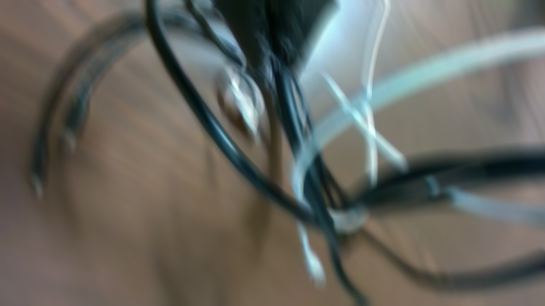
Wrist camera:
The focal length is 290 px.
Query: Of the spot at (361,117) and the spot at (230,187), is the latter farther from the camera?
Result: No
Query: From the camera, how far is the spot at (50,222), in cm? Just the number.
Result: 19.4
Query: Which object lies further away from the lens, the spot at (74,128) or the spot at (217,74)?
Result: spot at (217,74)
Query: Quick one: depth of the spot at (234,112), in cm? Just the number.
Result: 23.0
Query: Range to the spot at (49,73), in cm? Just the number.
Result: 18.1
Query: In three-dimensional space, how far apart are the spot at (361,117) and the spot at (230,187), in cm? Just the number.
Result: 14.0
